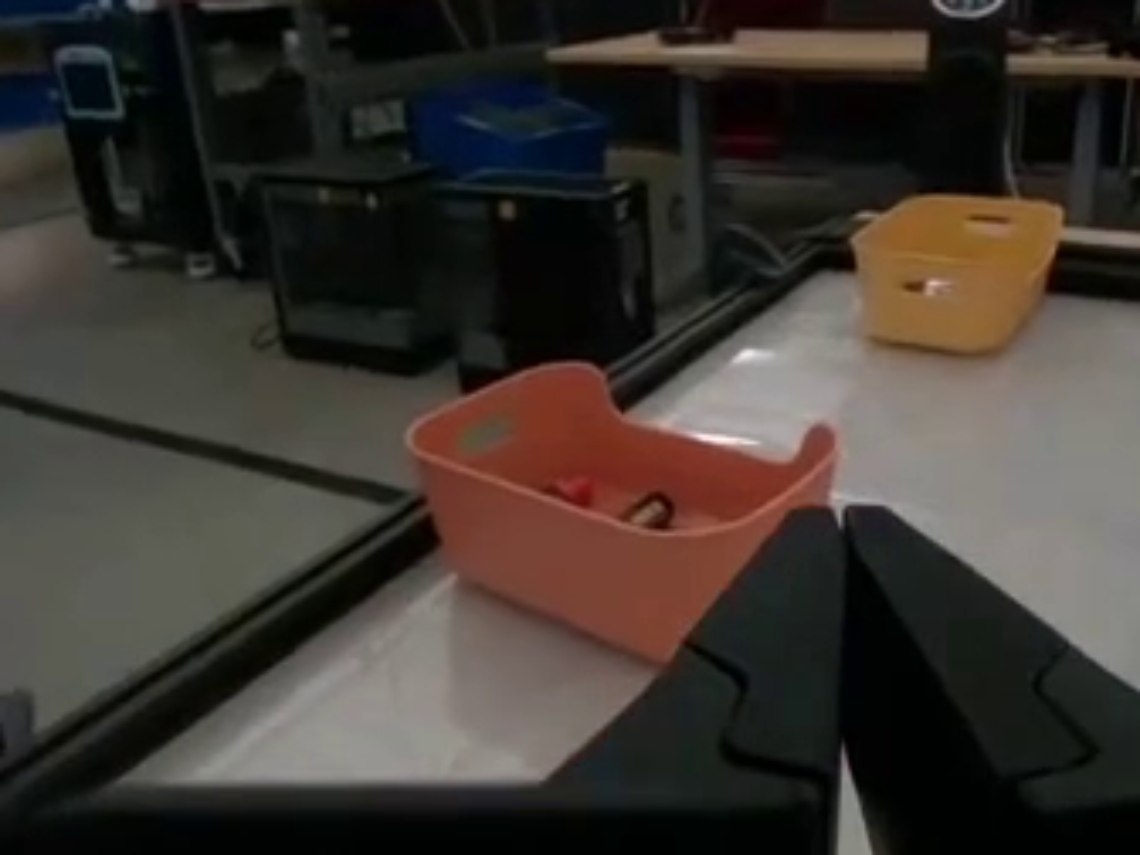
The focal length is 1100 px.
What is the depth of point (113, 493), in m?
2.337
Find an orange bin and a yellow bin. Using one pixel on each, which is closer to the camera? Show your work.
Orange bin: pixel (629, 581), depth ≈ 35.7 cm
Yellow bin: pixel (938, 307), depth ≈ 63.4 cm
Depths: 35.7 < 63.4
Answer: orange bin
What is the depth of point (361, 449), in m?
2.497
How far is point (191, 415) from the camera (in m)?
2.706
